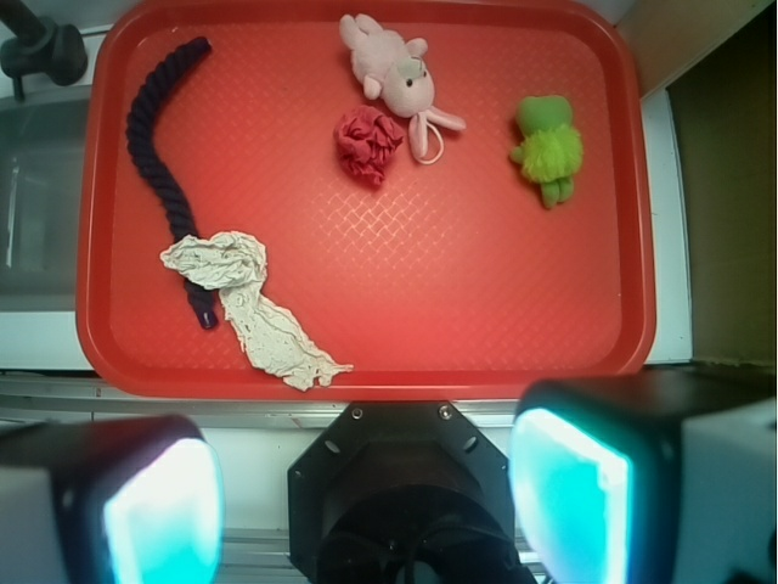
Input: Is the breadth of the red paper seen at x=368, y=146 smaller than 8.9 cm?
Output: yes
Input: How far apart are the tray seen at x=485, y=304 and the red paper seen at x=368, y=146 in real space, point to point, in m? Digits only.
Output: 0.136
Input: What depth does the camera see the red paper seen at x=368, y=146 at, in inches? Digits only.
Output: 10.1
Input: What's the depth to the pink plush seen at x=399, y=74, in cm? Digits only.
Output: 26.6
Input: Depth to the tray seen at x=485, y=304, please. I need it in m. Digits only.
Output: 0.288
